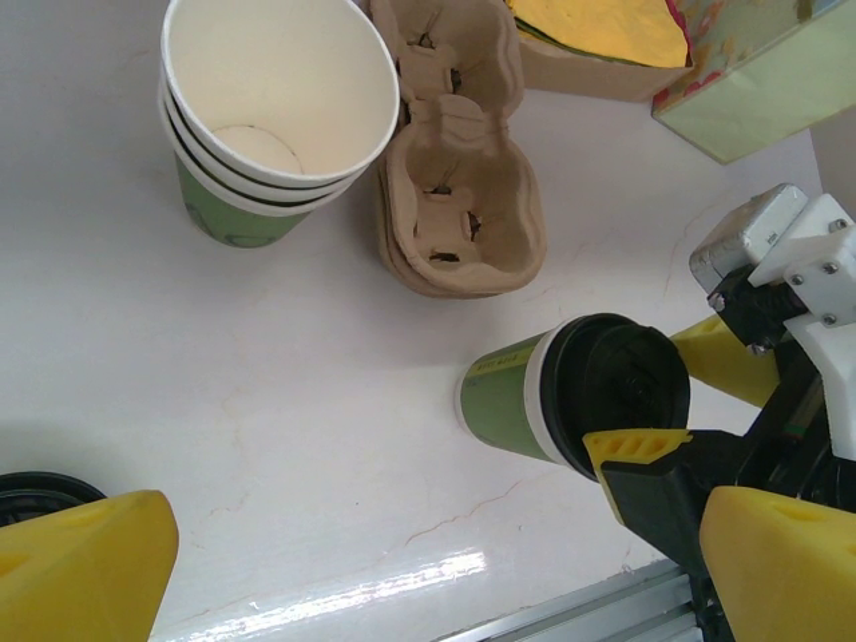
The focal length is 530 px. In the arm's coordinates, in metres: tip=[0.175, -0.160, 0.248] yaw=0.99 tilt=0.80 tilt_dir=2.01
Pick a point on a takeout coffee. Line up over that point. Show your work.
Takeout coffee: pixel (569, 395)
Spot straight below the gripper: (240, 461)
Offset right in the picture ≈ 0.132 m
Offset up in the picture ≈ 0.032 m
Picture right, in the arm's axes = (cos(yaw), sin(yaw)) = (cos(0.99), sin(0.99)) = (0.549, 0.836)
Picture up, in the arm's axes = (-sin(yaw), cos(yaw)) = (-0.836, 0.549)
Move = offset right * picture right + offset up * picture up = 0.132 * (0.549, 0.836) + 0.032 * (-0.836, 0.549) = (0.046, 0.128) m
New position = tip + move = (0.175, -0.160) + (0.046, 0.128) = (0.221, -0.032) m
Length of the move = sqrt(0.046^2 + 0.128^2) = 0.136 m
Lined up already (within 0.02 m)? 0.136 >= 0.02, so no
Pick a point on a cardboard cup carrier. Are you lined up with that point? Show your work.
Cardboard cup carrier: pixel (462, 201)
Spot straight below the gripper: (240, 461)
Offset right in the picture ≈ 0.131 m
Offset up in the picture ≈ 0.171 m
Picture right, in the arm's axes = (cos(yaw), sin(yaw)) = (cos(0.99), sin(0.99)) = (0.549, 0.836)
Picture up, in the arm's axes = (-sin(yaw), cos(yaw)) = (-0.836, 0.549)
Move = offset right * picture right + offset up * picture up = 0.131 * (0.549, 0.836) + 0.171 * (-0.836, 0.549) = (-0.071, 0.203) m
New position = tip + move = (0.175, -0.160) + (-0.071, 0.203) = (0.104, 0.043) m
Length of the move = sqrt((-0.071)^2 + 0.203^2) = 0.215 m
Lined up (within 0.02 m)? 0.215 >= 0.02, so no
